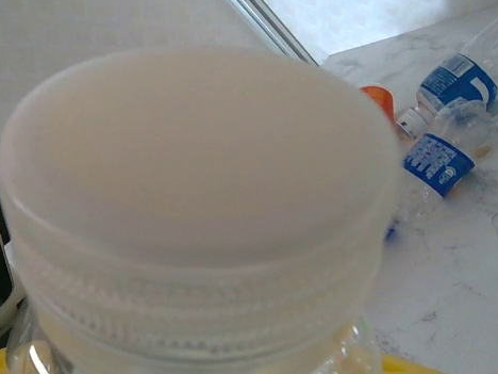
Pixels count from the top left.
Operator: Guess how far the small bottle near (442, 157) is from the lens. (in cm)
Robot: Approximately 39.4 cm.
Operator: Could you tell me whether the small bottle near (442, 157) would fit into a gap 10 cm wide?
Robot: yes
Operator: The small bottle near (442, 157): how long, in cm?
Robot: Maybe 13.8 cm.
